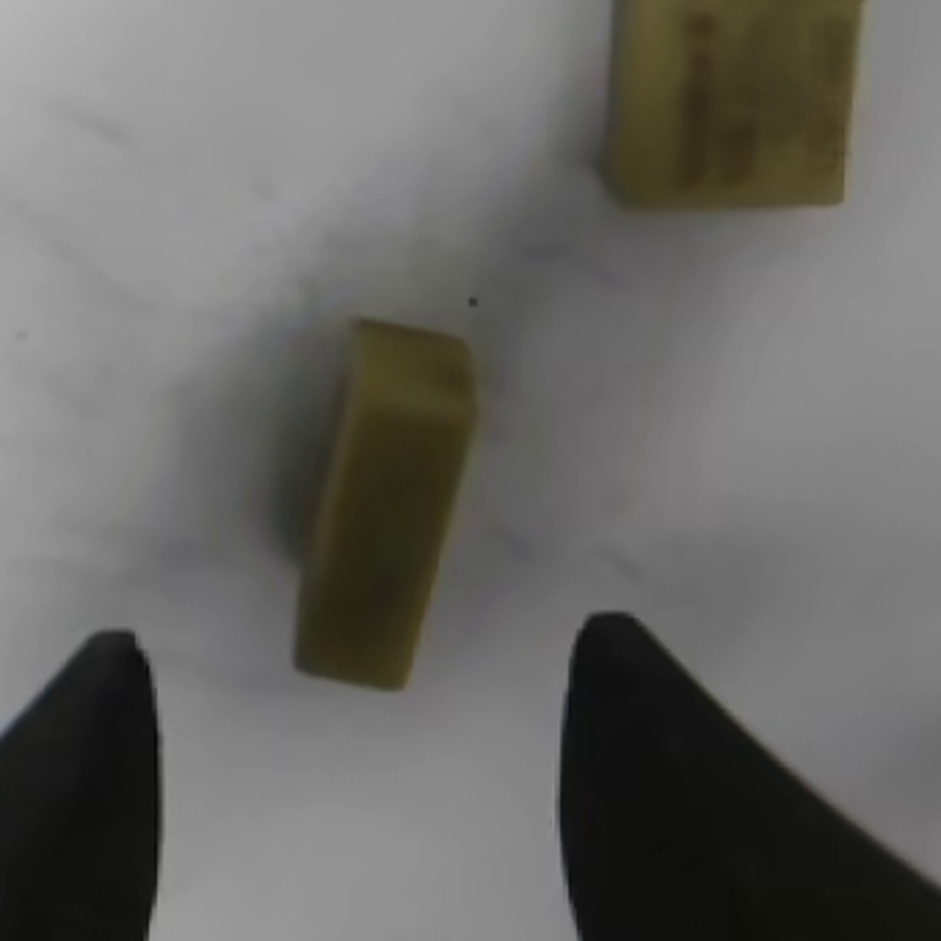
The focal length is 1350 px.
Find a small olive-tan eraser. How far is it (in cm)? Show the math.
Position in the image: (382, 503)
Opposite edges: (349, 684), (424, 330)
Span in the image = sqrt((424 - 349)**2 + (684 - 330)**2) = 362 px
Actual span ~ 3.8 cm
Distance from the camera = focal length * actual span / span in the image = 1350 * 3.8 / 362 = 14.2 cm
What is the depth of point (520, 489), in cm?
15.4
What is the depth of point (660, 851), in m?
0.09
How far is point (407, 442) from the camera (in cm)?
13.1
